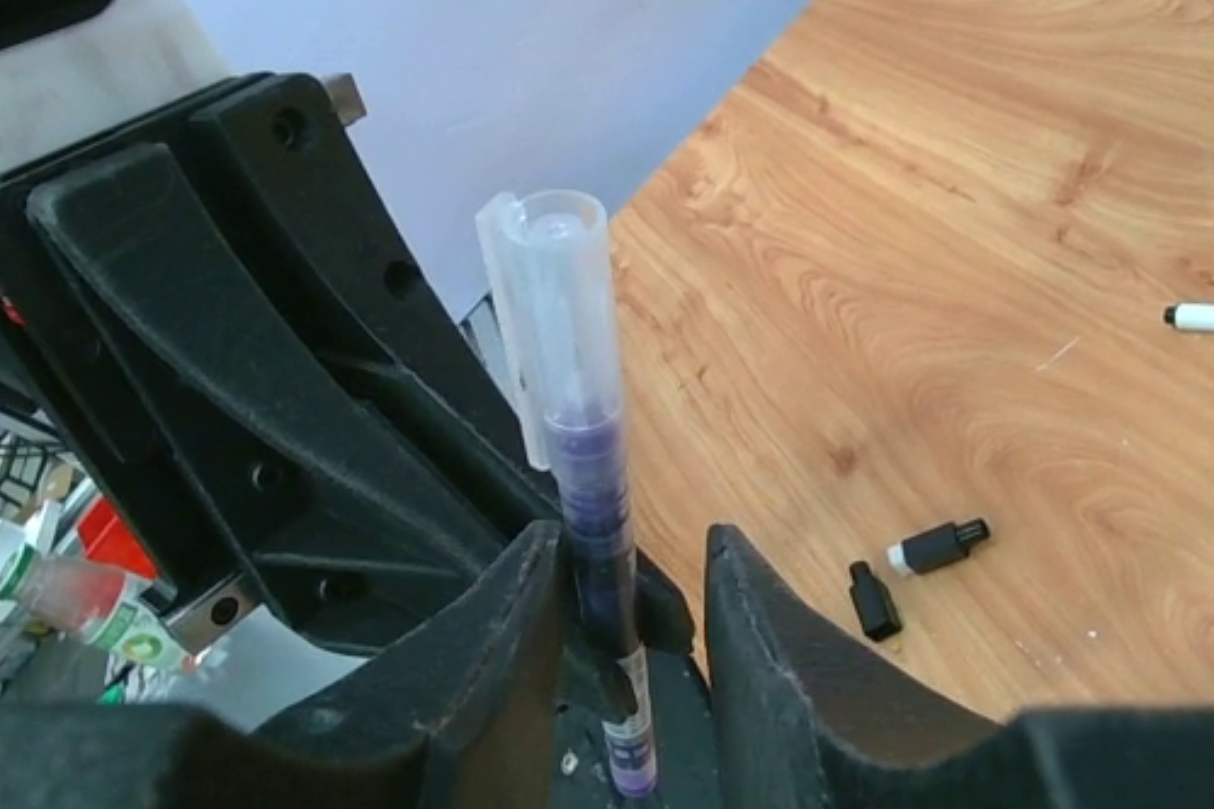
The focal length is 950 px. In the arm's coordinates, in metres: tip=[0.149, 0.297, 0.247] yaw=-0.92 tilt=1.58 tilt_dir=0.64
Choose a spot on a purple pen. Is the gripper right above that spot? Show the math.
Purple pen: pixel (596, 484)
Spot straight below the gripper: (630, 561)
Gap right in the image ≈ 0.012 m, ignoring height (the point only appears left of the landing spot because of the viewpoint)
Gap up in the image ≈ -0.004 m
Image right, in the arm's axes = (cos(yaw), sin(yaw)) = (cos(-0.92), sin(-0.92)) = (0.606, -0.796)
Image up, in the arm's axes = (-sin(yaw), cos(yaw)) = (0.796, 0.606)
Move = gap right · image right + gap up · image up = 0.012 · (0.606, -0.796) + (-0.004) · (0.796, 0.606) = (0.004, -0.012) m
New position = tip + move = (0.149, 0.297) + (0.004, -0.012) = (0.153, 0.285) m
Distance to move = √(0.004² + (-0.012)²) = 0.013 m
Lined up (within 0.02 m)? 0.013 < 0.02, so yes
